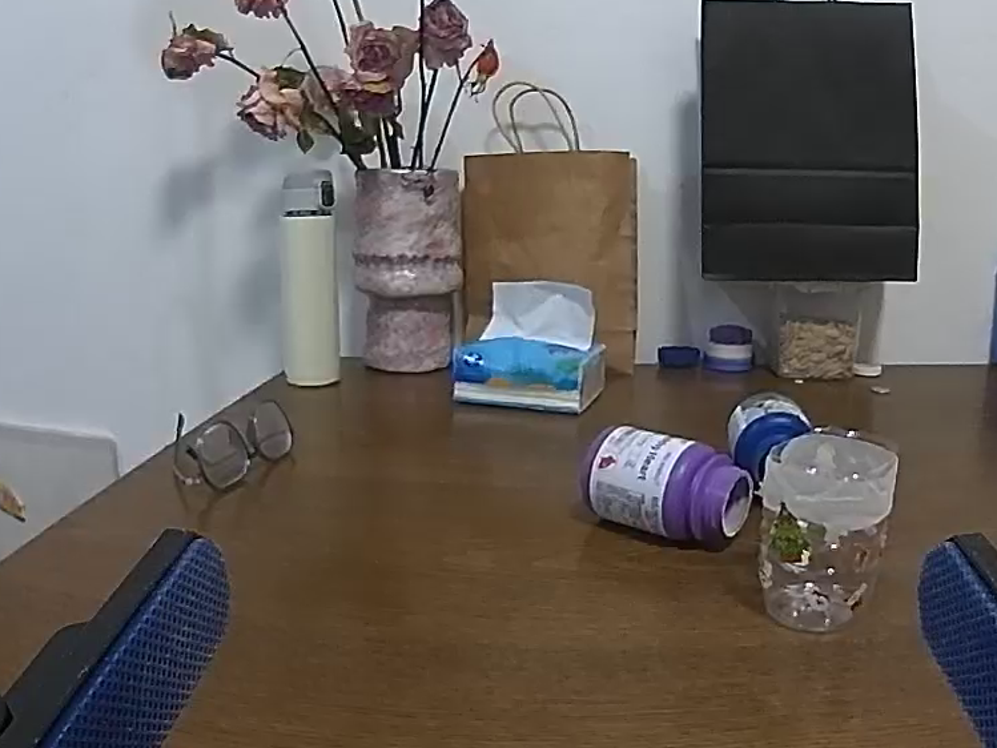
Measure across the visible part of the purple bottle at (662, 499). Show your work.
True size: about 6.4 cm
Edge pixels: (653, 538), (677, 437)
Apparent size = sqrt((677 - 653)^2 + (538 - 437)^2) = 104 px
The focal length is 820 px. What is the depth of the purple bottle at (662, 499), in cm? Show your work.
Depth = focal length * true size / apparent size = 820 * 6.4 / 104 = 50.5 cm
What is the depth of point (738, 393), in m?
0.882
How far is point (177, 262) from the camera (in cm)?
105.1
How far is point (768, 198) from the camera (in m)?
0.894
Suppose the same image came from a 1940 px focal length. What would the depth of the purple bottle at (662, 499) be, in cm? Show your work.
Depth = focal length * true size / apparent size = 1940 * 6.4 / 104 = 119.4 cm
